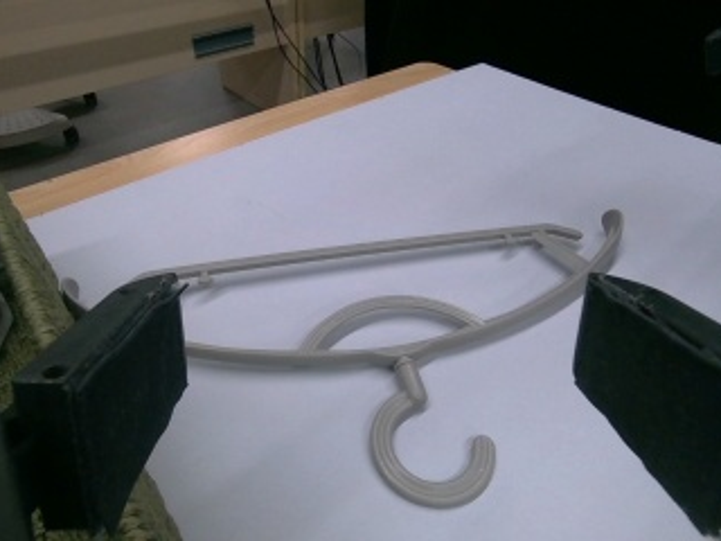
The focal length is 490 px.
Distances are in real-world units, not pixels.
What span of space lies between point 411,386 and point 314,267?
12.6 centimetres

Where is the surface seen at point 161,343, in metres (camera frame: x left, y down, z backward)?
(0.035, 0.013, -0.085)

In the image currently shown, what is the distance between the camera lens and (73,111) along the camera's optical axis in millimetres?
1862

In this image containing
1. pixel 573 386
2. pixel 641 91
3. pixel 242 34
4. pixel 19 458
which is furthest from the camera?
pixel 242 34

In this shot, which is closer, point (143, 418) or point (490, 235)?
point (143, 418)

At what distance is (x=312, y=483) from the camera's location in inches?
9.56

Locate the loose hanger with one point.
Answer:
[393,339]

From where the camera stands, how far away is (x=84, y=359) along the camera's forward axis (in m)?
0.064

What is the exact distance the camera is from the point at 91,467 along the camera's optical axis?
0.063 meters

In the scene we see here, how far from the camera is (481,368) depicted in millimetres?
302

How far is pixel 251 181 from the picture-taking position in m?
0.449

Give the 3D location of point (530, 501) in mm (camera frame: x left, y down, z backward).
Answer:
(-82, 113, -243)

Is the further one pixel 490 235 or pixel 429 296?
pixel 490 235

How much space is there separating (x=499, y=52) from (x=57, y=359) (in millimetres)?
1243

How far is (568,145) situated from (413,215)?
217 millimetres

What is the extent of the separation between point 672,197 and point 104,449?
1.651 feet

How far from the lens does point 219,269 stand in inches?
13.33

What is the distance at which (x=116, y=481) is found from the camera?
0.070m
